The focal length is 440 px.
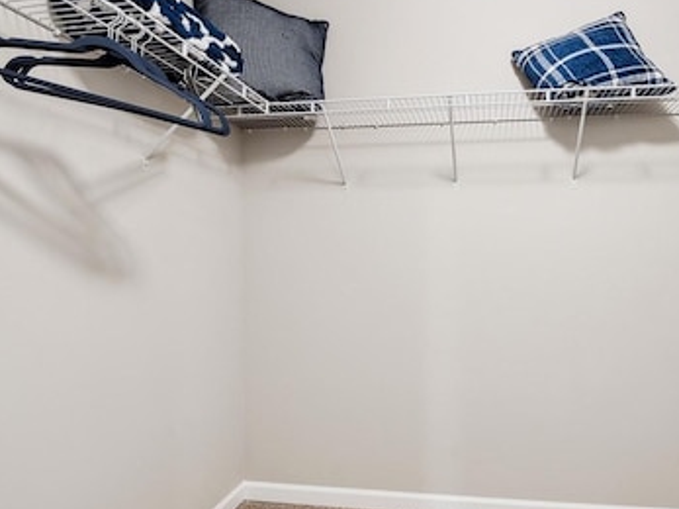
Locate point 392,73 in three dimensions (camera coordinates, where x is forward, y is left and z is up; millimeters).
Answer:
(1791, -244, 731)

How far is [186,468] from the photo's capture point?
1695 millimetres

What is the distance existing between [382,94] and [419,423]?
135 cm

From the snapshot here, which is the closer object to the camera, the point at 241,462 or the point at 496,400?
the point at 496,400

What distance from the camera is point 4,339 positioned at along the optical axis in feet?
3.91

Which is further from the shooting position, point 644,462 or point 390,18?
point 390,18

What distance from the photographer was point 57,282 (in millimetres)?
1300

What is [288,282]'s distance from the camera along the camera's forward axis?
1959 mm

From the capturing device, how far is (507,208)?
163cm

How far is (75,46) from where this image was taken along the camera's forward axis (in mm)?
953

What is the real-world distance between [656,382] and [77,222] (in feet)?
6.34

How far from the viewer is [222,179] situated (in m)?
1.89

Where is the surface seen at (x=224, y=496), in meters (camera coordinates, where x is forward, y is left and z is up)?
(1.89, 0.41, -0.96)

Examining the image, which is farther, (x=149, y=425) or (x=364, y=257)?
(x=364, y=257)

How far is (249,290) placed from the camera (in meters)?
2.02

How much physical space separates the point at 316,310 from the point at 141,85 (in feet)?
3.18

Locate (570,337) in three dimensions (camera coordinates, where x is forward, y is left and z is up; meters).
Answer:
(1.54, -0.91, -0.33)

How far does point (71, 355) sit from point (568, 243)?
1.58m

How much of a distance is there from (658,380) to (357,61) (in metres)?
1.74

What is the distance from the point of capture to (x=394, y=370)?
179 cm

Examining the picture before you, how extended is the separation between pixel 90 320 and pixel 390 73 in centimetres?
131
